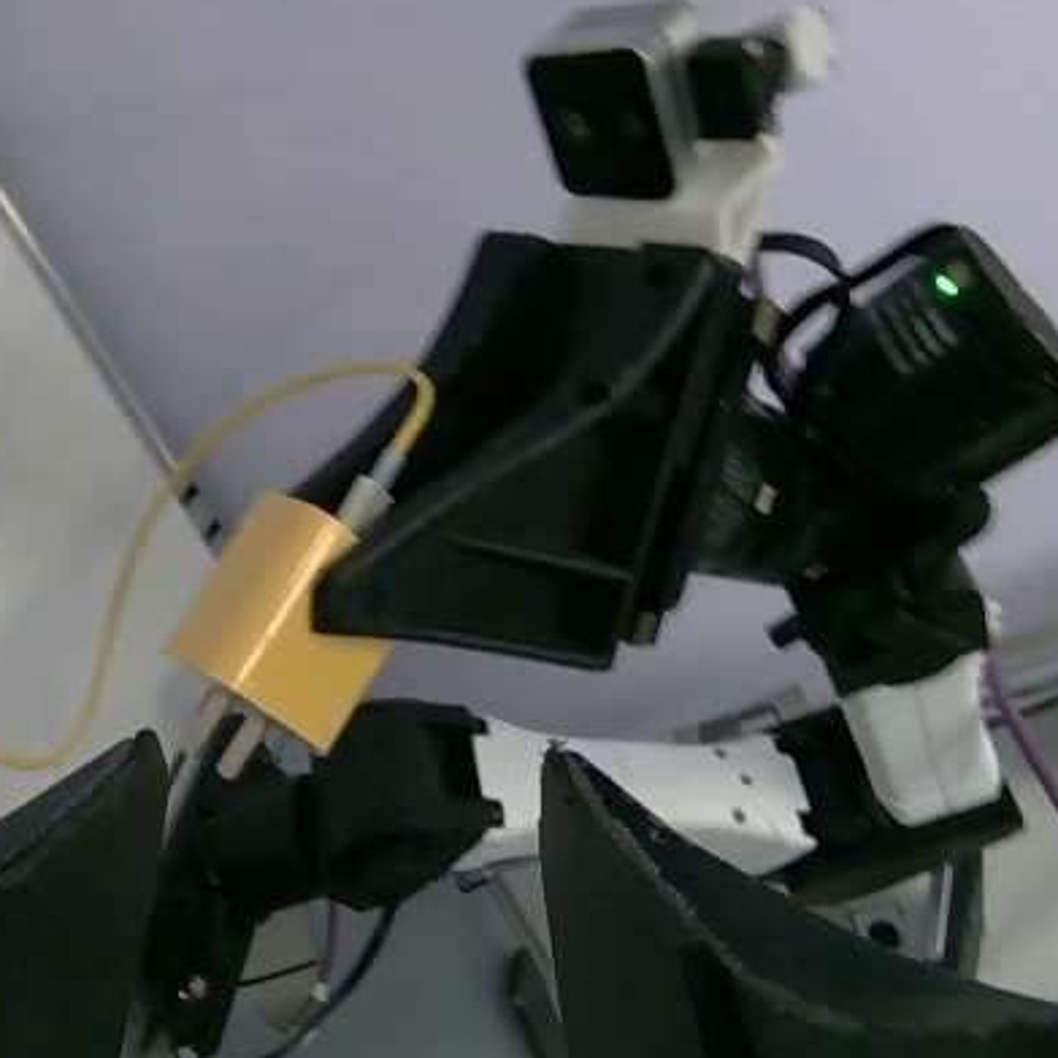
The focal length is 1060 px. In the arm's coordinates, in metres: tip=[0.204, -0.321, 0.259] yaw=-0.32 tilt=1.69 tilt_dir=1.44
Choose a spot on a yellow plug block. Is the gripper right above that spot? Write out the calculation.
Yellow plug block: at (247, 634)
Going straight down, the gripper lands: left of the picture
Error right in the picture ≈ 0.011 m
Error up in the picture ≈ 0.066 m
Picture right, in the arm's axes = (cos(yaw), sin(yaw)) = (cos(-0.32), sin(-0.32)) = (0.949, -0.315)
Picture up, in the arm's axes = (-sin(yaw), cos(yaw)) = (0.315, 0.949)
Move = error right × picture right + error up × picture up = 0.011 × (0.949, -0.315) + 0.066 × (0.315, 0.949) = (0.031, 0.059) m
Target = tip + move = (0.204, -0.321) + (0.031, 0.059) = (0.235, -0.262) m
Distance to move = √(0.031² + 0.059²) = 0.067 m
Lined up (within 0.02 m)? 0.067 ≥ 0.02, so no
